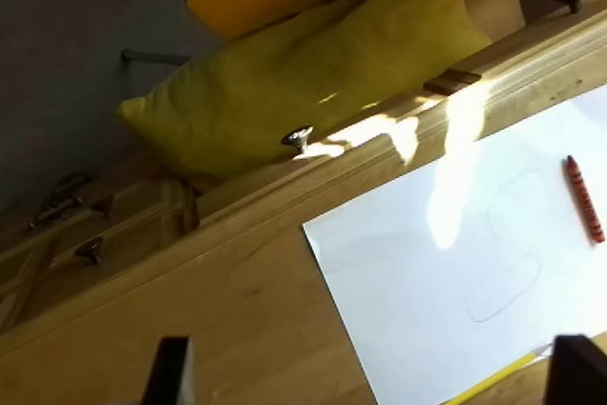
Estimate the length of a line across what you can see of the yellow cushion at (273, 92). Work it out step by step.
Physical size ≈ 37.4 cm
Edges: (158, 149), (462, 1)
Apparent size = √((462 − 158)² + (149 − 1)²) = 338 px
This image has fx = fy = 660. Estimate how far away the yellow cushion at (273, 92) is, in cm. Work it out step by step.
Depth = focal length × physical size ÷ apparent size = 660 × 37.4 ÷ 338 = 73.0 cm
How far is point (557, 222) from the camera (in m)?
0.557
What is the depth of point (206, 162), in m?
0.769
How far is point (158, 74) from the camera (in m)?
1.209
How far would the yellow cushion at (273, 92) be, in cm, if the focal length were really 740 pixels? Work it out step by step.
Depth = focal length × physical size ÷ apparent size = 740 × 37.4 ÷ 338 = 81.9 cm
